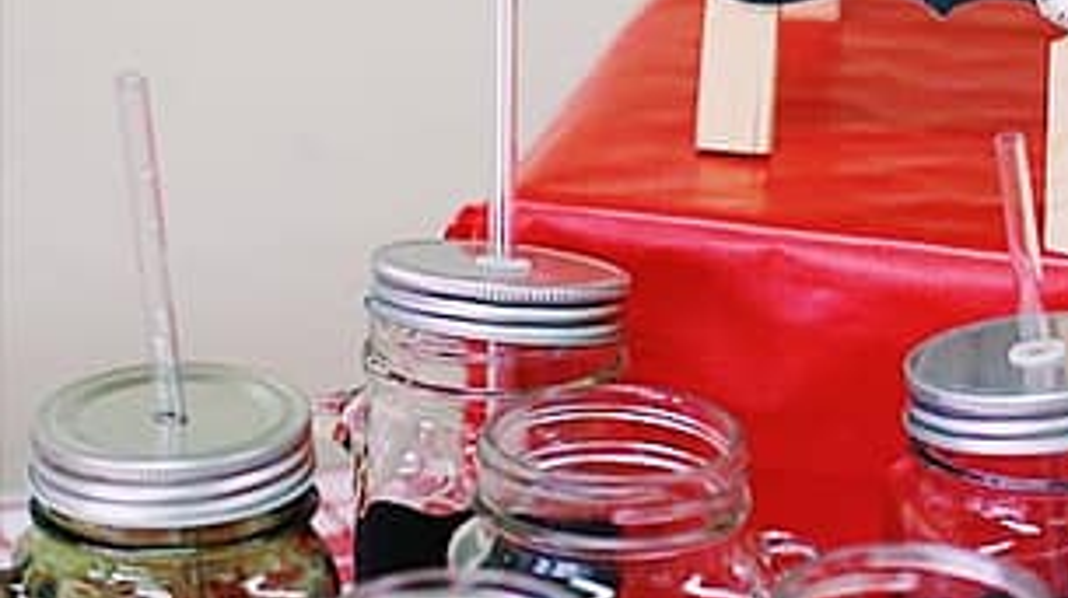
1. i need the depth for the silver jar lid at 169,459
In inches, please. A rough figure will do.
Approx. 52 inches
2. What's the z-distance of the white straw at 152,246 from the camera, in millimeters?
Approx. 1375 millimeters
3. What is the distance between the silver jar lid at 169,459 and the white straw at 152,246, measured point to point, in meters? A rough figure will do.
Approx. 0.08 meters
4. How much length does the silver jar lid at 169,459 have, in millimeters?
Approx. 70 millimeters
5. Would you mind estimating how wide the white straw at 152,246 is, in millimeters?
Approx. 7 millimeters
